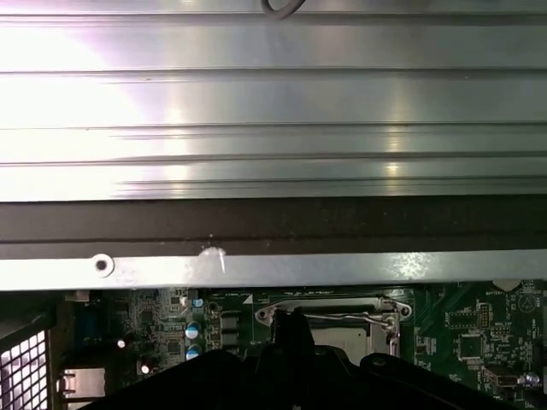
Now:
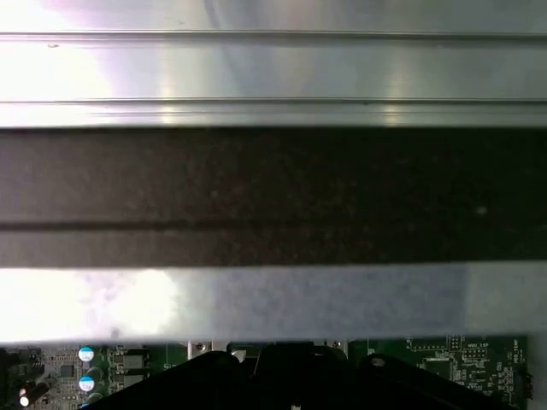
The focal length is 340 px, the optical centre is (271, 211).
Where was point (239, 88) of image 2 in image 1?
[303, 114]
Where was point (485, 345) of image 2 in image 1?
[509, 323]
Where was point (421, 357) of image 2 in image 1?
[457, 333]
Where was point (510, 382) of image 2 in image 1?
[529, 353]
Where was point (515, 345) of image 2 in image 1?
[533, 323]
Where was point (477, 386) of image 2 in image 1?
[502, 357]
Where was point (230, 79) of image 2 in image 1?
[295, 106]
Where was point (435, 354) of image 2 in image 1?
[468, 331]
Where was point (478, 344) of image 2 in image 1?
[503, 323]
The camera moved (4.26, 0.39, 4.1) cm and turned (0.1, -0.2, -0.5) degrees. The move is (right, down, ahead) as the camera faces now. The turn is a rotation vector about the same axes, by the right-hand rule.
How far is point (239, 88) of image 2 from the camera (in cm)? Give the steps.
Same point in image 1: (303, 114)
Lens distortion: small
Without the rotation = (303, 114) rotated by (-0.1, 0.2, 0.5) degrees = (305, 115)
Shift in x = 305 - 239 = 66 px
Pixels from centre = 305 - 271 = 34 px
Depth = (focal length * move right - pixels from centre * move ahead) / shift = (340 * 4.26 - 34 * 4.1) / 66 = (1448.4 - 139.4) / 66 = 1309 / 66 = 19.8 cm
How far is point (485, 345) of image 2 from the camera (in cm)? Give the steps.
Same point in image 1: (509, 323)
Lens distortion: small
Without the rotation = (509, 323) rotated by (-0.1, 0.2, 0.5) degrees = (510, 326)
Shift in x = 510 - 485 = 25 px
Pixels from centre = 510 - 271 = 239 px
Depth = (focal length * move right - pixels from centre * move ahead) / shift = (340 * 4.26 - 239 * 4.1) / 25 = (1448.4 - 979.9) / 25 = 468.5 / 25 = 18.7 cm
